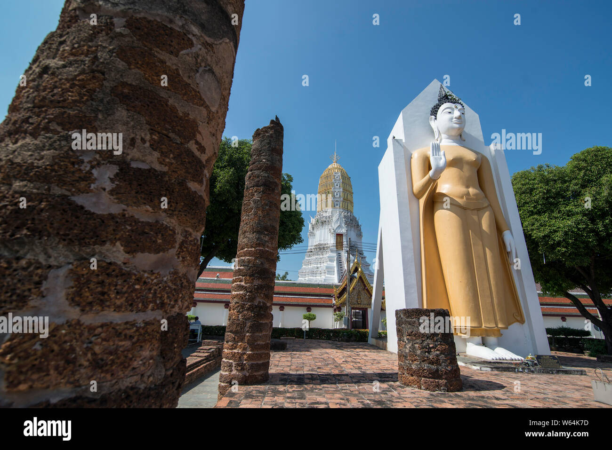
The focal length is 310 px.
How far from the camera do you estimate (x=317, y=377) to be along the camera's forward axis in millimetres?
6078

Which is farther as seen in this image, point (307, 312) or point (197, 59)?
point (307, 312)

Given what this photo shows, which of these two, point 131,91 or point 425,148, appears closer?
point 131,91

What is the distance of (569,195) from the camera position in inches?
495

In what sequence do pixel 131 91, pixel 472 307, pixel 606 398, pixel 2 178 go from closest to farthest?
pixel 2 178 < pixel 131 91 < pixel 606 398 < pixel 472 307

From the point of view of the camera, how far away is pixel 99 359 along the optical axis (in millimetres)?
1033

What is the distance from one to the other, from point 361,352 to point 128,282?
444 inches

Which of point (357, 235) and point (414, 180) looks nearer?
point (414, 180)

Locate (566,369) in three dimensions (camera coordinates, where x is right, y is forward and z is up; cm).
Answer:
(670, 800, -373)

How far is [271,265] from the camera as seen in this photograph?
601 centimetres

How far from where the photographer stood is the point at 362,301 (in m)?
21.8

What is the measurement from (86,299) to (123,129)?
66cm

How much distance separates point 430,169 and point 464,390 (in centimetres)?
738

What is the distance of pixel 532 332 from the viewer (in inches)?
376

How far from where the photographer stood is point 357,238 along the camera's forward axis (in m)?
43.8

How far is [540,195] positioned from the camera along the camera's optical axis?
12.8 m

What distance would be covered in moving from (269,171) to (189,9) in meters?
4.89

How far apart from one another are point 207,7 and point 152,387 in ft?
5.83

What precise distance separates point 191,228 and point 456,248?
9.47m

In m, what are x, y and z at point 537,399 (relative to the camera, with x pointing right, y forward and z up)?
(3.65, 4.89, -2.76)

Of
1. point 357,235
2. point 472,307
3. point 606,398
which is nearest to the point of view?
point 606,398

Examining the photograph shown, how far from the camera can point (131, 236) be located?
1170 mm

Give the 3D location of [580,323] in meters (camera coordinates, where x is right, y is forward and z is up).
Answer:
(18.77, 21.27, -6.74)
